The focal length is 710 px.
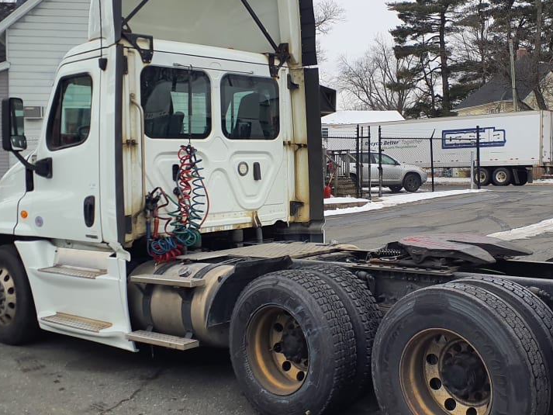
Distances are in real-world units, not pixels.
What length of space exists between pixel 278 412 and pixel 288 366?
12.0 inches

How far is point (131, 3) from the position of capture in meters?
5.77

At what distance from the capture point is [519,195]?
24.2 metres

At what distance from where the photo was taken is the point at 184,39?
617 cm

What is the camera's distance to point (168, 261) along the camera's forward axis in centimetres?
531

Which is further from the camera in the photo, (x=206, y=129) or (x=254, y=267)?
(x=206, y=129)

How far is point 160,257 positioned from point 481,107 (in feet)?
167

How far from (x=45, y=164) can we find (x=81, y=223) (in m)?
0.69

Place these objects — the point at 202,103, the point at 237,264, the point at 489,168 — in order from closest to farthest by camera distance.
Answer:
the point at 237,264
the point at 202,103
the point at 489,168

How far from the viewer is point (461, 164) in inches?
1388

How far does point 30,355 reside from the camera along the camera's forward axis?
614 centimetres

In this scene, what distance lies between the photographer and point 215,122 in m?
5.80

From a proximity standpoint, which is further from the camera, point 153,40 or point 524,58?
point 524,58

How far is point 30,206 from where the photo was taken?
20.0 feet

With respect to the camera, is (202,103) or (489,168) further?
(489,168)

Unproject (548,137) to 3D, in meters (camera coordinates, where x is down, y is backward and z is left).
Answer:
(-3.26, -32.32, -12.78)

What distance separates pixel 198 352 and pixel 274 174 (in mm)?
1621

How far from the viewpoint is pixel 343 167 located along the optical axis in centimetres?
2560

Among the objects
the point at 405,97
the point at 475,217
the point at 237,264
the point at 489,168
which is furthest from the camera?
the point at 405,97

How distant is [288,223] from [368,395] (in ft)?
6.51

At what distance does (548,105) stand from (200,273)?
53.8 m

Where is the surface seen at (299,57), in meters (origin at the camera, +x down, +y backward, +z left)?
(-1.35, -6.37, -0.21)

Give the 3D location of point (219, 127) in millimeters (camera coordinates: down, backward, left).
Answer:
(-651, -5826, 462)
